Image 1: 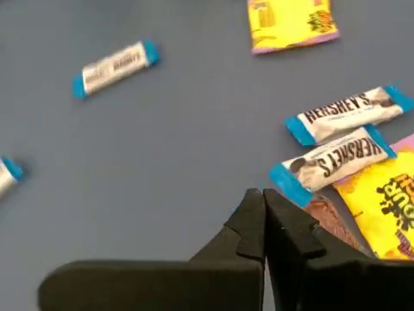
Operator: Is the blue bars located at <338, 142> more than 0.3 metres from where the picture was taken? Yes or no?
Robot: no
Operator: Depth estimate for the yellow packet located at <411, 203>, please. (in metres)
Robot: I'd estimate 0.168 metres.
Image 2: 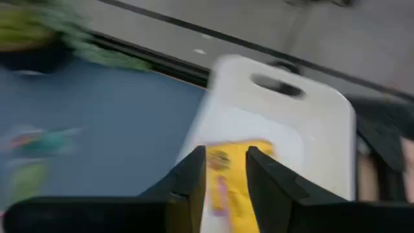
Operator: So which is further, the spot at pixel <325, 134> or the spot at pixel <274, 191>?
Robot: The spot at pixel <325, 134>, I'd say.
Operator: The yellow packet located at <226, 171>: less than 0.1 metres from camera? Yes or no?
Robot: no
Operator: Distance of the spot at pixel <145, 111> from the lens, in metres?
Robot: About 0.268 metres.
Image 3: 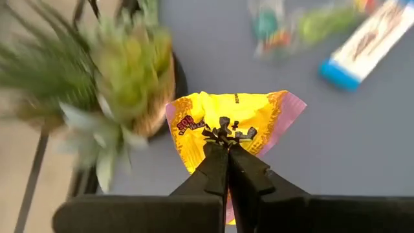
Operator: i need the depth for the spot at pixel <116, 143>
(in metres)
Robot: That's 0.132 metres.
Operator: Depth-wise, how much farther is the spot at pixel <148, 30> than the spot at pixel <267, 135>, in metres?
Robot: Looks like 0.039 metres.
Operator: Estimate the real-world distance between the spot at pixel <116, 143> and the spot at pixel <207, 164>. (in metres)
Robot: ~0.079 metres
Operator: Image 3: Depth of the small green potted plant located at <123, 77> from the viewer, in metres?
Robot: 0.138 metres.
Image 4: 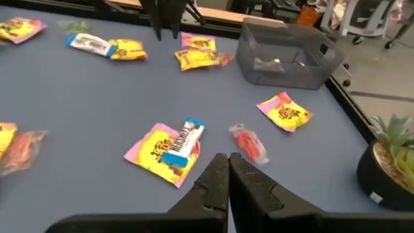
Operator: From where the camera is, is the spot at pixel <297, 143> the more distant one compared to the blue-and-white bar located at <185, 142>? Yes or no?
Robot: yes
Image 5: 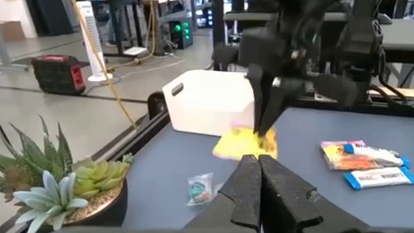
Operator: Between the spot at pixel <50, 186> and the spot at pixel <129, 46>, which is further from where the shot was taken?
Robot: The spot at pixel <129, 46> is the farther one.
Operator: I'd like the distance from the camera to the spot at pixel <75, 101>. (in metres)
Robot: Its depth is about 3.047 metres.
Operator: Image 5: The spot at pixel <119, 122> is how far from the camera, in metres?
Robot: About 2.545 metres.
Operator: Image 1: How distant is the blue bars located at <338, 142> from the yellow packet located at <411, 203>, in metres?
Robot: My estimate is 0.061 metres.
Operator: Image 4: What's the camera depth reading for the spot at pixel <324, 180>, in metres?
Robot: Close to 0.334 metres.
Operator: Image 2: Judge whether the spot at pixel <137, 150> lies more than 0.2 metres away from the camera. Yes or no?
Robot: yes
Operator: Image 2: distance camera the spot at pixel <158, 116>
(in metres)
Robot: Approximately 0.266 metres.
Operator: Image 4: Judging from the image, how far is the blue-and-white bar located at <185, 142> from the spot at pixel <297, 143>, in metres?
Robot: About 0.187 metres.
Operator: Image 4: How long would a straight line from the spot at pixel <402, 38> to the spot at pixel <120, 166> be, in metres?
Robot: 4.943 metres
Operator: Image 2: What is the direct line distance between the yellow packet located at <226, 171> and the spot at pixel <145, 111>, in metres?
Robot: Roughly 0.127 metres.
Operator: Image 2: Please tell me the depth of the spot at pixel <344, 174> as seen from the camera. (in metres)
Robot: Maybe 0.168 metres.
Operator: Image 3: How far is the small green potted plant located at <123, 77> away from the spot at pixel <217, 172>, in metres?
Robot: It's about 0.100 metres.
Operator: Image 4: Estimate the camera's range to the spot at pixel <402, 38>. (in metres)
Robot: About 3.800 metres from the camera.
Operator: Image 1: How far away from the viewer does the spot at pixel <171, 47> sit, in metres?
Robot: 0.300 metres.
